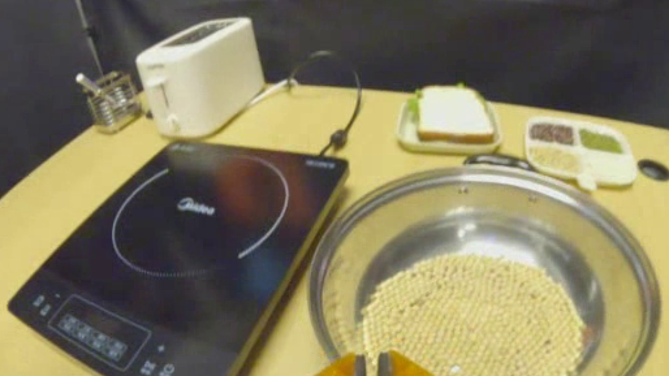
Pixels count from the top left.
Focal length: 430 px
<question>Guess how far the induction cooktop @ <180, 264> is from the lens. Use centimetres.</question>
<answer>It's about 35.3 centimetres away.</answer>
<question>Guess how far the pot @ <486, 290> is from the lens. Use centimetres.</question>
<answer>It's about 35.2 centimetres away.</answer>
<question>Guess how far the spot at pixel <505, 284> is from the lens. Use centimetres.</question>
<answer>It's about 35.3 centimetres away.</answer>
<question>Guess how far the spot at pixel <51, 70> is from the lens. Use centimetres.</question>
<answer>It's about 81.8 centimetres away.</answer>
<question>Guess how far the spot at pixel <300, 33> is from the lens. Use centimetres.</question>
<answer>It's about 82.4 centimetres away.</answer>
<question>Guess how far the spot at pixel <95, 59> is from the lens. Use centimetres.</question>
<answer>It's about 91.1 centimetres away.</answer>
